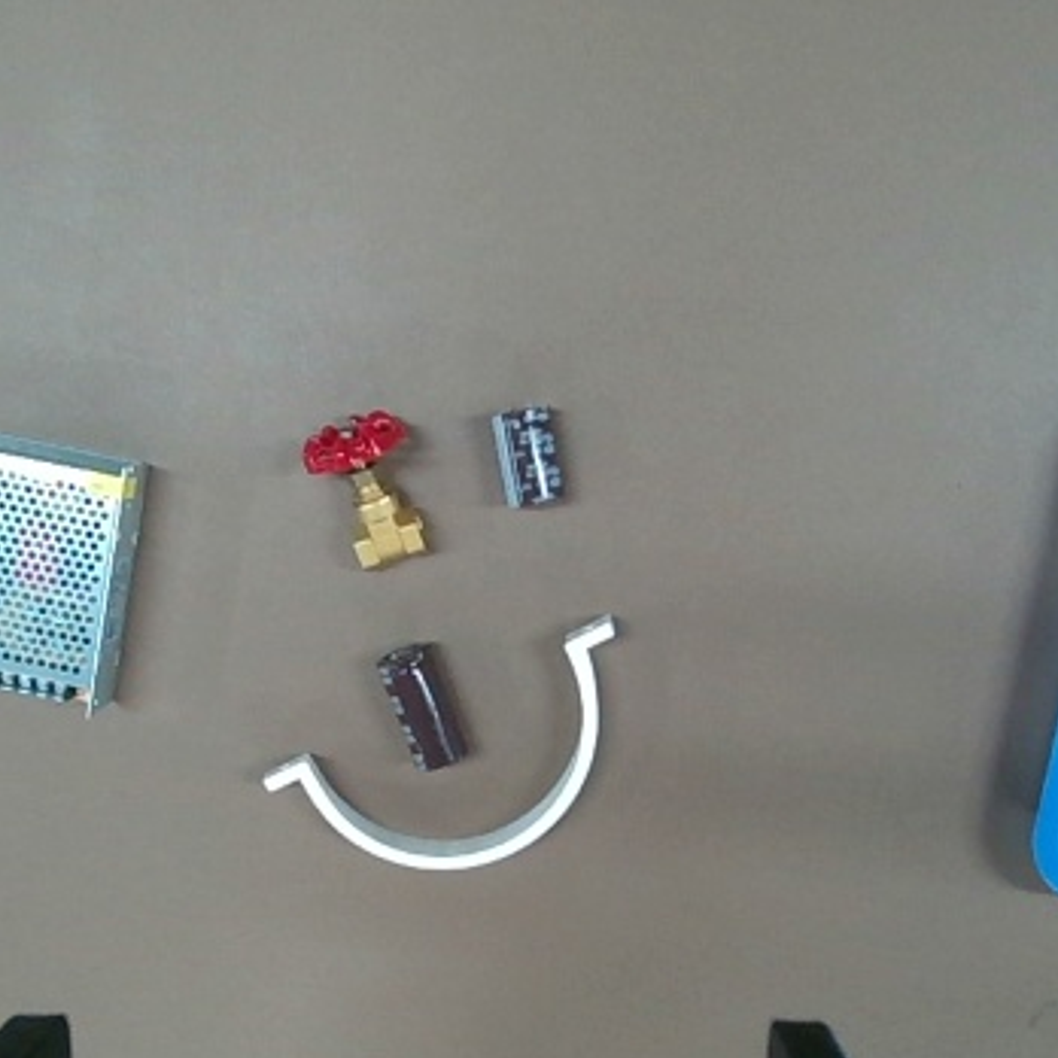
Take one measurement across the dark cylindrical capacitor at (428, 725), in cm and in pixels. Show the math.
Actual size: about 6.5 cm
Edges: (403, 649), (443, 768)
Size in pixels = sqrt((443 - 403)^2 + (768 - 649)^2) = 126 px
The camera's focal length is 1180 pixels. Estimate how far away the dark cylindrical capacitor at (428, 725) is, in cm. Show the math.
Distance from the camera = focal length * actual size / size in pixels = 1180 * 6.5 / 126 = 60.9 cm
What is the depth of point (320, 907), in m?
0.652
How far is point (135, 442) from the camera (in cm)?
60.9
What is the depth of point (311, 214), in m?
0.586
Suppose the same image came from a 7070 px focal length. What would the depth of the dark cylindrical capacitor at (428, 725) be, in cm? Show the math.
Distance from the camera = focal length * actual size / size in pixels = 7070 * 6.5 / 126 = 364.7 cm
